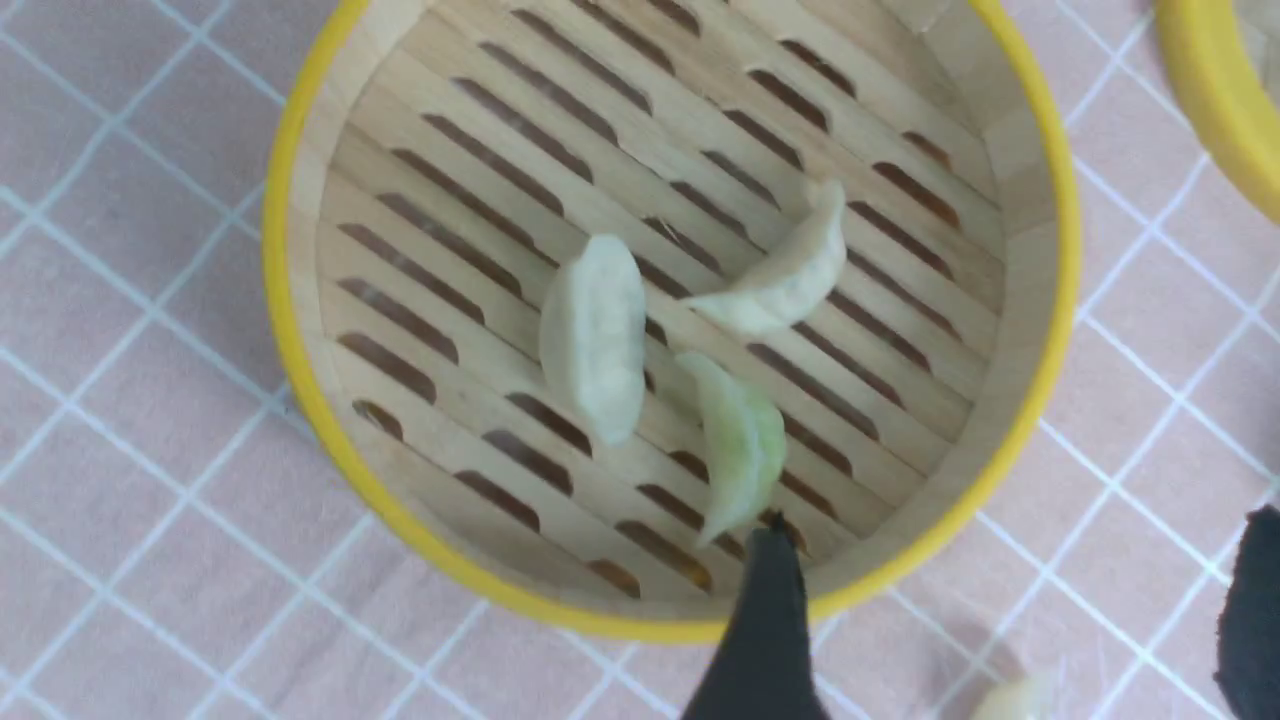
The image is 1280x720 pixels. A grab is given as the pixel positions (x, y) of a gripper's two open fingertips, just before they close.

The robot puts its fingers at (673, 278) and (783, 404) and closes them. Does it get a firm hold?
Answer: No

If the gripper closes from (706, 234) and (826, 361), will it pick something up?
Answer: Yes

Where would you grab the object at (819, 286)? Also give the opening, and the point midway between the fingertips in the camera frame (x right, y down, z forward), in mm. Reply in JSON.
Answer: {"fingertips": [[743, 222], [834, 336]], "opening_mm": 44, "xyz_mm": [39, -29, 274]}

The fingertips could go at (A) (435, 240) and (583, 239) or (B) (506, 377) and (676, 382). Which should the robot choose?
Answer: B

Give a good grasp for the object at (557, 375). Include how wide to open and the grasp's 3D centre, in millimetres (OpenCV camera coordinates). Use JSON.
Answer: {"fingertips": [[589, 489], [596, 191]], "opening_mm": 89, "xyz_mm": [-20, -11, 270]}

